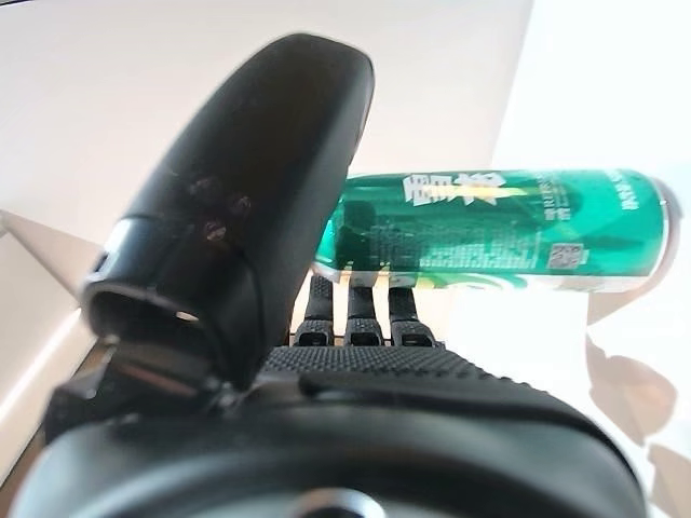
### Compute the depth of the point at <199, 285> in camera coordinates. Reply in plain English.
4.8 cm.

### How far from the point at <200, 270> is the point at <437, 223>? Reply in plain English.
Just about 8.9 cm.

### Could you tell me how far apart the point at <139, 266> and the point at <112, 208> really are? Reply in plain English.
56.5 cm or so.

### Which sits further from the lens, the point at <112, 208> or the point at <200, 270>? Reply in plain English.
Looks like the point at <112, 208>.

### Is it the case that the point at <437, 223> lies farther from the camera than the point at <139, 266>?
yes

